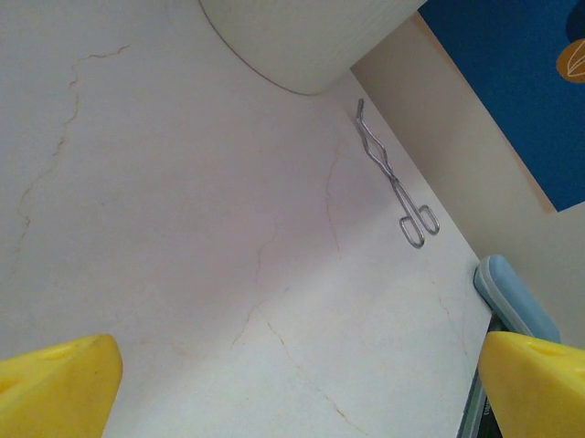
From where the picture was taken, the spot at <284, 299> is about 11.9 in away.
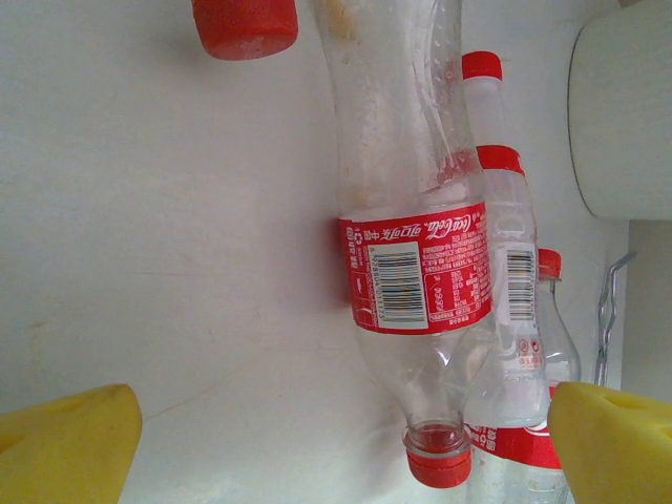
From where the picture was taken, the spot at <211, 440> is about 5.9 in away.
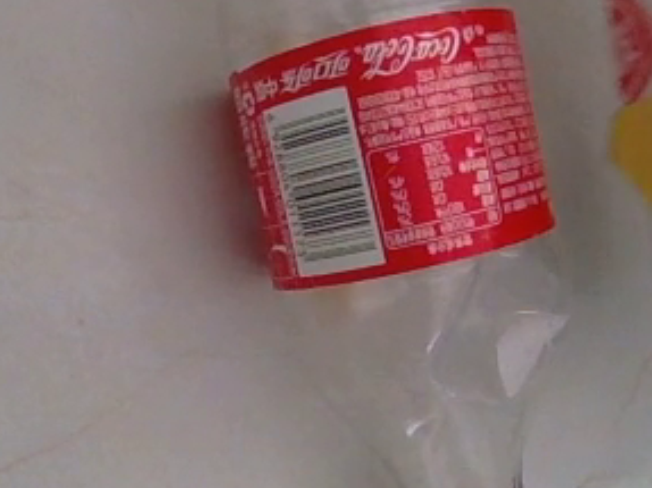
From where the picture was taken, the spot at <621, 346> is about 12.0 in away.
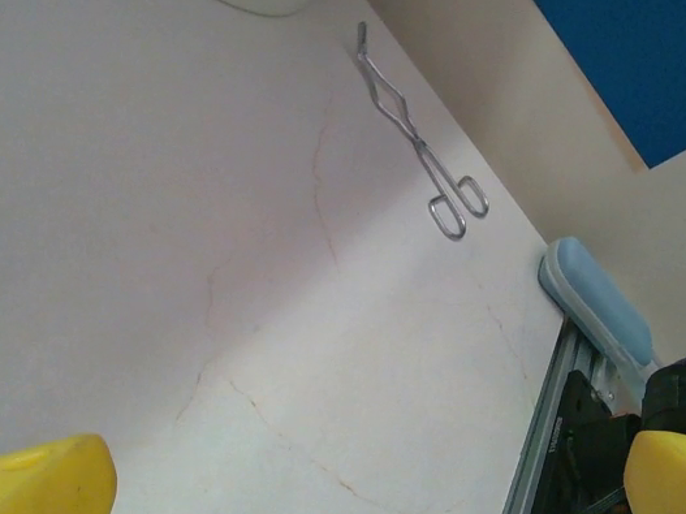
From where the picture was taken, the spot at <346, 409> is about 12.6 in away.
